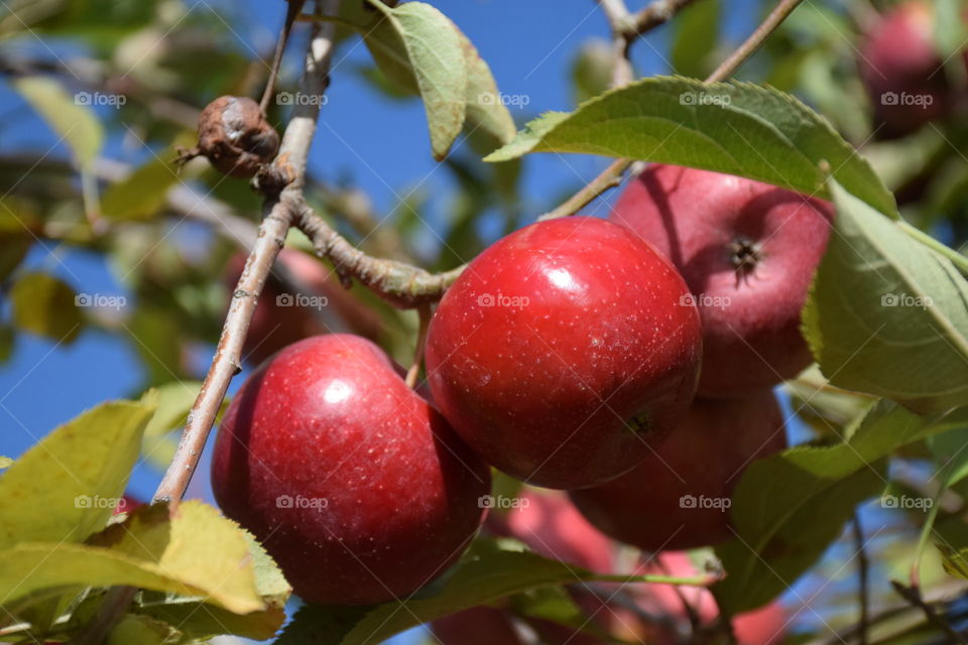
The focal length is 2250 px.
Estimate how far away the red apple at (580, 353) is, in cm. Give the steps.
Edges: (424, 353), (701, 353)
True span ≈ 6.4 cm
Apparent span = 701 − 424 = 277 px
Depth = focal length × true span ÷ apparent span = 2250 × 6.4 ÷ 277 = 52.0 cm
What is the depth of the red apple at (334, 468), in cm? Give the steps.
Edges: (251, 374), (433, 579)
True span ≈ 6.5 cm
Apparent span = √((433 − 251)² + (579 − 374)²) = 274 px
Depth = focal length × true span ÷ apparent span = 2250 × 6.5 ÷ 274 = 53.4 cm
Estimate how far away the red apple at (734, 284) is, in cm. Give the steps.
Edges: (715, 172), (715, 398)
True span ≈ 5.7 cm
Apparent span = 398 − 172 = 226 px
Depth = focal length × true span ÷ apparent span = 2250 × 5.7 ÷ 226 = 56.7 cm
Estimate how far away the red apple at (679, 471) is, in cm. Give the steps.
Edges: (599, 530), (777, 399)
True span ≈ 5.8 cm
Apparent span = √((777 − 599)² + (530 − 399)²) = 221 px
Depth = focal length × true span ÷ apparent span = 2250 × 5.8 ÷ 221 = 59.0 cm
